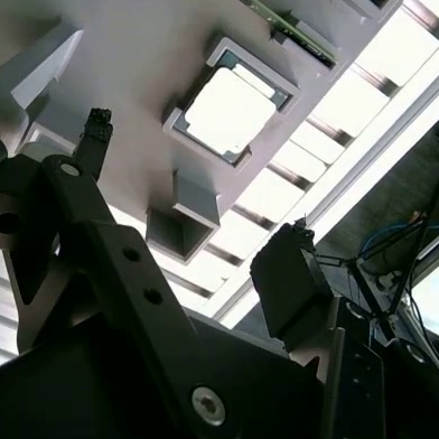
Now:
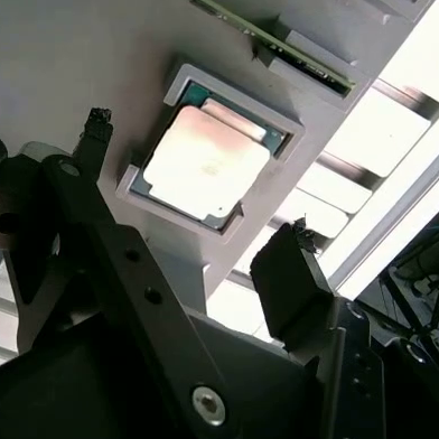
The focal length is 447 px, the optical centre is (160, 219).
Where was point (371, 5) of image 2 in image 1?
[354, 9]
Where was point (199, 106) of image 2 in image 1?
[231, 69]
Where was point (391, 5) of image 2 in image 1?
[366, 10]
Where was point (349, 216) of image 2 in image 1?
[327, 166]
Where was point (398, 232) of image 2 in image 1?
[361, 181]
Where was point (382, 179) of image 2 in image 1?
[353, 139]
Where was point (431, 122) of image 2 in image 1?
[390, 98]
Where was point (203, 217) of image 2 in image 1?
[223, 153]
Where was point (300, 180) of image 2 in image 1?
[294, 134]
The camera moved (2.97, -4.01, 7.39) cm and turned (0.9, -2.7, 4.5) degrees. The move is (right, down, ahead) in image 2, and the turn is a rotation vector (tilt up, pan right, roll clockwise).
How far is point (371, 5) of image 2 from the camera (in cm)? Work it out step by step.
Match in image 1: (354, 9)
Lens distortion: small
Corrected for the turn = (354, 9) rotated by (-0.9, 2.7, -4.5) degrees = (361, -2)
Parallax in x = 361 - 371 = -10 px
Pixels from centre = 361 - 160 = 201 px
Depth = (focal length × move right - pixels from centre × move ahead) / parallax = (447 × 2.97 - 201 × 7.39) / (-10) = (1327.59 - 1485.39) / (-10) = -157.8 / (-10) = 15.8 cm
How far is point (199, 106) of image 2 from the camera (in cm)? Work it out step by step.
Match in image 1: (231, 69)
Lens distortion: small
Corrected for the turn = (231, 69) rotated by (-0.9, 2.7, -4.5) degrees = (241, 70)
Parallax in x = 241 - 199 = 42 px
Pixels from centre = 241 - 160 = 81 px
Depth = (focal length × move right - pixels from centre × move ahead) / parallax = (447 × 2.97 - 81 × 7.39) / 42 = (1327.59 - 598.59) / 42 = 729 / 42 = 17.4 cm
